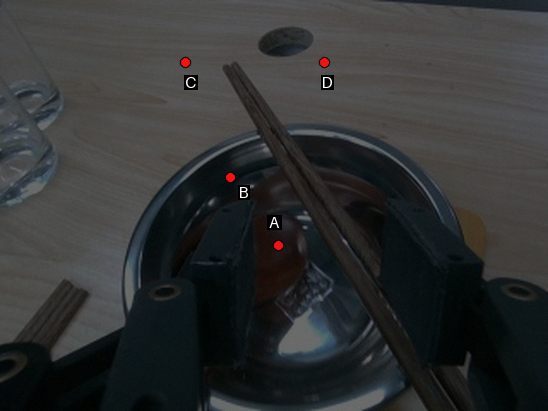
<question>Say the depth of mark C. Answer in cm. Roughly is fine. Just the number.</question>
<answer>34</answer>
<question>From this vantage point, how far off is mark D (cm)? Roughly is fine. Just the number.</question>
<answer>30</answer>
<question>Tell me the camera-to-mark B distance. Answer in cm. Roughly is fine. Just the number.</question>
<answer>19</answer>
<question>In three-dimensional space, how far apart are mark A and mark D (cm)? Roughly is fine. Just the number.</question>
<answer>19</answer>
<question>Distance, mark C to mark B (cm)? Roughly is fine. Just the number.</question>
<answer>19</answer>
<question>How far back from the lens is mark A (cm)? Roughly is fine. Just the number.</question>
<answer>18</answer>
